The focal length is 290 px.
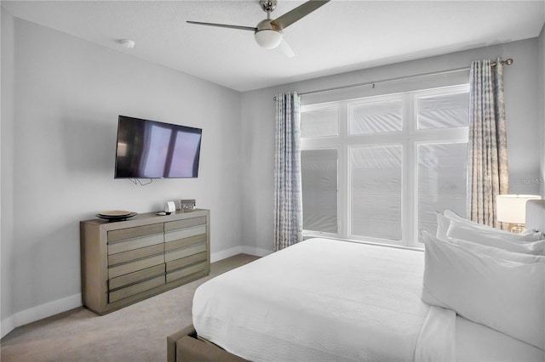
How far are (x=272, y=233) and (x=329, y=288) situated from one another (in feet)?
10.3

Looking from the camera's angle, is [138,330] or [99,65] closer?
[138,330]

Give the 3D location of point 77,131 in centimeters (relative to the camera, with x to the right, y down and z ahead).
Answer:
(-208, -53, 310)

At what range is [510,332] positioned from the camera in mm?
1263

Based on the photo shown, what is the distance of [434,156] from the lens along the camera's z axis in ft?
12.2

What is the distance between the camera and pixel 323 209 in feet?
14.9

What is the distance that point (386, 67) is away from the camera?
3.92 meters

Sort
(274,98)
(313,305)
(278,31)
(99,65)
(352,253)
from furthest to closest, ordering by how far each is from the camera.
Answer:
(274,98) > (99,65) > (352,253) > (278,31) > (313,305)

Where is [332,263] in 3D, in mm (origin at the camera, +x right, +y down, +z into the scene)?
(486, 666, 2344)

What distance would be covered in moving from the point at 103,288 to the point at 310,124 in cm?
354

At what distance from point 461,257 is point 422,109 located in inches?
113

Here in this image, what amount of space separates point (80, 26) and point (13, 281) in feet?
8.19

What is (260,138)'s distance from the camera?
16.6ft

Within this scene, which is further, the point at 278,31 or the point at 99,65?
the point at 99,65

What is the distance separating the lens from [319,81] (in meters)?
4.46

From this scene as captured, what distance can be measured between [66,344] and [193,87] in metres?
3.44

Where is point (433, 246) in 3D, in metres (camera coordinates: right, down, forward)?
(0.87, 0.35, 1.56)

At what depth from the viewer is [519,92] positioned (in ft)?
10.3

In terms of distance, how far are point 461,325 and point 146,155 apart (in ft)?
10.7

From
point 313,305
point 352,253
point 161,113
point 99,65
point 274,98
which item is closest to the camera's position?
point 313,305

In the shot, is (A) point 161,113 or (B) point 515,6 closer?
(B) point 515,6

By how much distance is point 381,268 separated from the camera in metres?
2.20

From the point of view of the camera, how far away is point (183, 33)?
2.99 m
